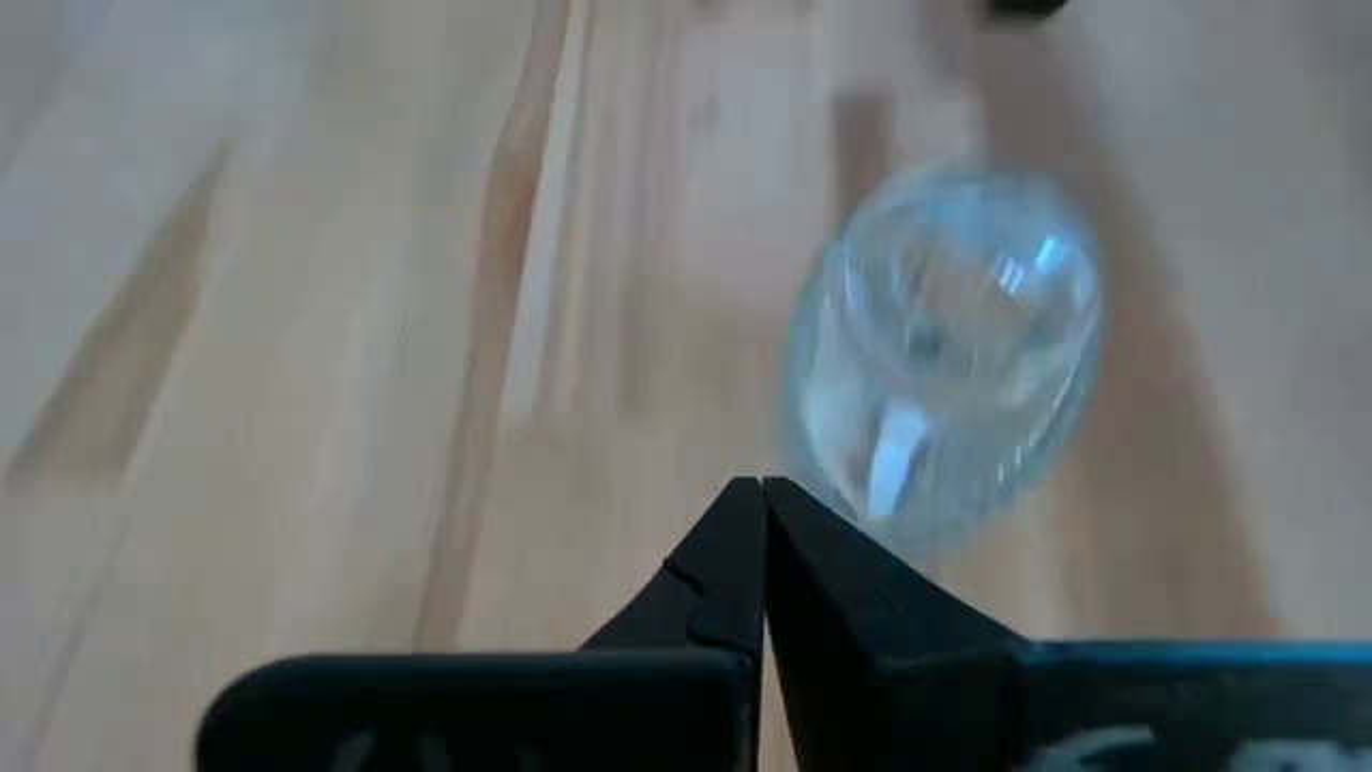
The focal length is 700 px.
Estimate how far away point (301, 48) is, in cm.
24.2
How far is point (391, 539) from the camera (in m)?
0.16
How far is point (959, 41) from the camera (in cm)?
22.4
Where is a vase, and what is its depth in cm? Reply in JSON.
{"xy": [942, 367], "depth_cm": 17.3}
